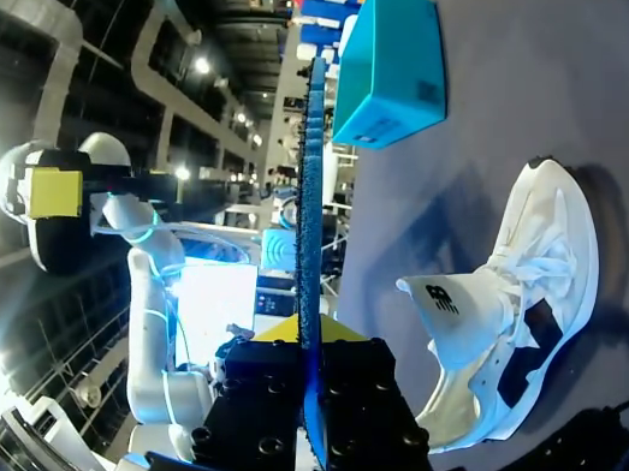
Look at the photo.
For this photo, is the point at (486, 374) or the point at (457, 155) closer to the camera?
the point at (486, 374)
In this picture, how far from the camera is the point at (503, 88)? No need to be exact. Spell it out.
twenty-one centimetres
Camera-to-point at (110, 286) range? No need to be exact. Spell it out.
four hundred twenty-two centimetres
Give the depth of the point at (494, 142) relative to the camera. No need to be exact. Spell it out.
twenty-five centimetres
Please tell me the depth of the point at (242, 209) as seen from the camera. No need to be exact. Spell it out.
six hundred sixty-seven centimetres
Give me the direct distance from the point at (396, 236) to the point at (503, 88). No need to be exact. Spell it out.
thirty-nine centimetres
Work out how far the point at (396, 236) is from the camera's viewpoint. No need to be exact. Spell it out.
fifty-five centimetres
